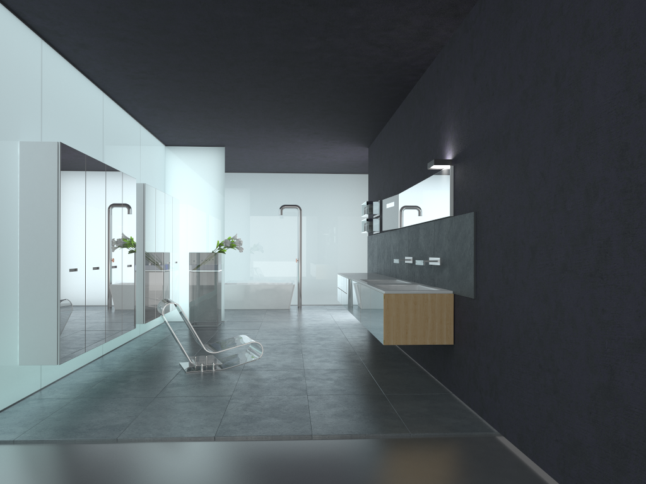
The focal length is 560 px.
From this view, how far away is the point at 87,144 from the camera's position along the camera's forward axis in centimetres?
738

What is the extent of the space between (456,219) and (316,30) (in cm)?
243

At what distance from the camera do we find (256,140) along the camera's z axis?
1147cm

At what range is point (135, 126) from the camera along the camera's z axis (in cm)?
966

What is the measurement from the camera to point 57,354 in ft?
18.2

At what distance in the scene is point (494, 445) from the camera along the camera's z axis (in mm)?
4335

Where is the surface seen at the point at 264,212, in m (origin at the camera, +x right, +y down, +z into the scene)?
(-1.68, -1.20, 15.93)

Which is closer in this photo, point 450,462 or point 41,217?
point 450,462

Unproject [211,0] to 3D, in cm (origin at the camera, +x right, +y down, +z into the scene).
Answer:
(-103, -232, 513)

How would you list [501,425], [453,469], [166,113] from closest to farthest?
[453,469]
[501,425]
[166,113]

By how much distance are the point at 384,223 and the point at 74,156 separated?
16.8 ft

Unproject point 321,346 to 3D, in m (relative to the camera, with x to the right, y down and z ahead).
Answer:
(-0.03, 1.46, 8.87)

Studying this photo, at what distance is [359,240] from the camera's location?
1609 centimetres

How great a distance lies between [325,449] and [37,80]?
4.81 metres

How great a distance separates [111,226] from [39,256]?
1.65 m

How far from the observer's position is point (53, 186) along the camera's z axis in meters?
5.54

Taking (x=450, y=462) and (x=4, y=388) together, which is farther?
(x=4, y=388)

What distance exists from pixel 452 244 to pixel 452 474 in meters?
2.66

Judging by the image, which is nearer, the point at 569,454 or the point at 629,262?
the point at 629,262

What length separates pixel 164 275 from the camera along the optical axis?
33.3 ft

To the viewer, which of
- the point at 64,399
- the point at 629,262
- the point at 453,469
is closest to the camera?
the point at 629,262

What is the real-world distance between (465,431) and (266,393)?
2.16 meters

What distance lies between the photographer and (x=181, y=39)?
605 centimetres
